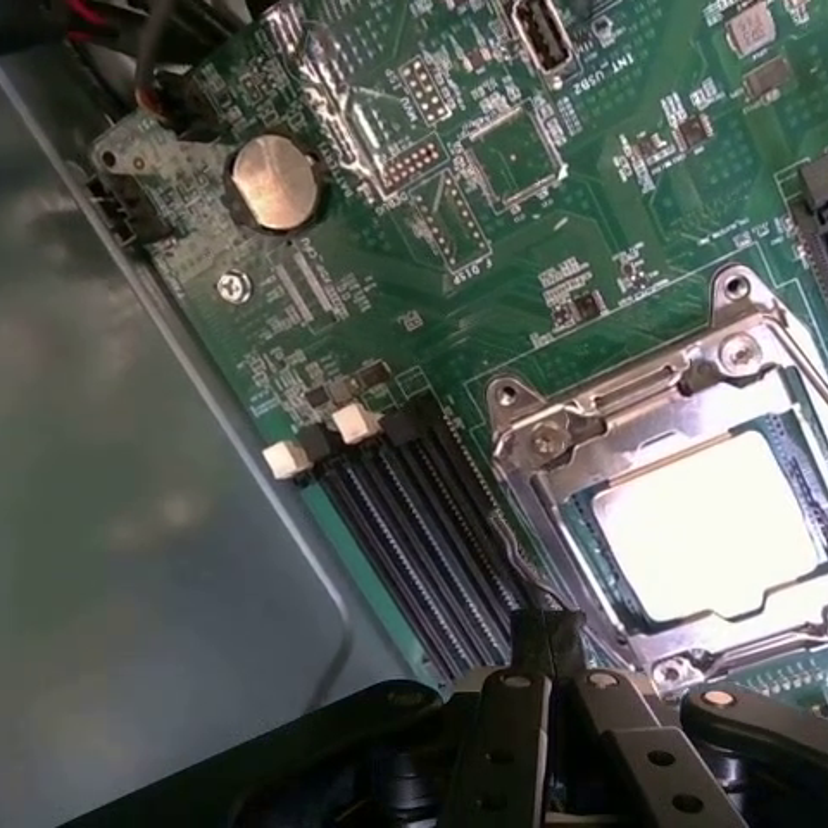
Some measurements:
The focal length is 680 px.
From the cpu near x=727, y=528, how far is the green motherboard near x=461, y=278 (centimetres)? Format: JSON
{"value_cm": 8.4}
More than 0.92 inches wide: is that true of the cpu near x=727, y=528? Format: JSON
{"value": true}
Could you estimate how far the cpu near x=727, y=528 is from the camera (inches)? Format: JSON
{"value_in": 6.1}
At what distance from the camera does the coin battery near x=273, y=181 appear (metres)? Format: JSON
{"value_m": 0.149}
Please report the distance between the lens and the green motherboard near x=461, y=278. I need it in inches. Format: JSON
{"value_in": 6.1}
